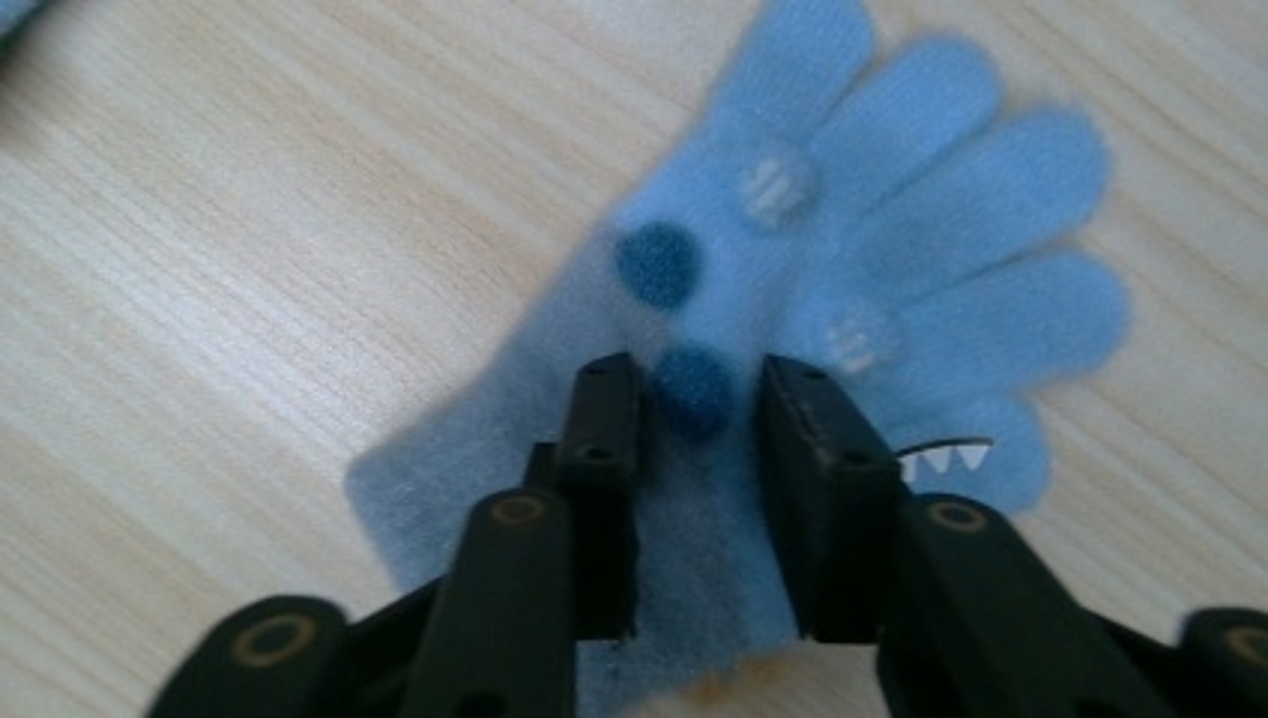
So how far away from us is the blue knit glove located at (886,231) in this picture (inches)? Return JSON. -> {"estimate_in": 4.1}
